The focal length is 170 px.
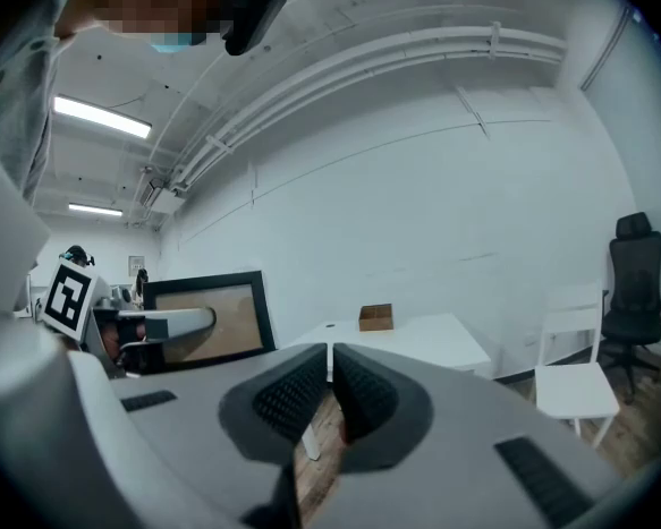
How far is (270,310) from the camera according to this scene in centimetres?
180.7

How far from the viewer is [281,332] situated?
174.2 cm

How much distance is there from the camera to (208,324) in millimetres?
166

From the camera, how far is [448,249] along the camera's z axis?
1.116 metres

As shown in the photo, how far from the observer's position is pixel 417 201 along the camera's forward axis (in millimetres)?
1205

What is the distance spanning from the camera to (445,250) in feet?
3.699

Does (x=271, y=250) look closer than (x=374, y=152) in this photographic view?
No

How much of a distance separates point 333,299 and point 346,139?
1.538 meters

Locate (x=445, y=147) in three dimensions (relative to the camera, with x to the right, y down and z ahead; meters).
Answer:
(0.947, -0.949, 1.087)

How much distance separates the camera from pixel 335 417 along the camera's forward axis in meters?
1.113

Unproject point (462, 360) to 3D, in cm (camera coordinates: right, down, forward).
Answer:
(44.7, 33.1, 46.1)

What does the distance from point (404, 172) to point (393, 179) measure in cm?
10.3

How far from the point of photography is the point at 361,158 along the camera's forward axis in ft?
4.559

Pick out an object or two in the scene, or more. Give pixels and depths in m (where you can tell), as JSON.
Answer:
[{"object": "small cardboard box", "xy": [374, 317], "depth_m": 1.007}, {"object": "white chair", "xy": [578, 367]}, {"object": "black office chair", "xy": [632, 288]}]

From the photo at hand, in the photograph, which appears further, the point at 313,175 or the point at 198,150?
the point at 198,150

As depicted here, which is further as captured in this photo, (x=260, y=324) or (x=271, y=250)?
(x=271, y=250)

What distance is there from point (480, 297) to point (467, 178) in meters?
0.901

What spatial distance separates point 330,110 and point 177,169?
103.23 inches
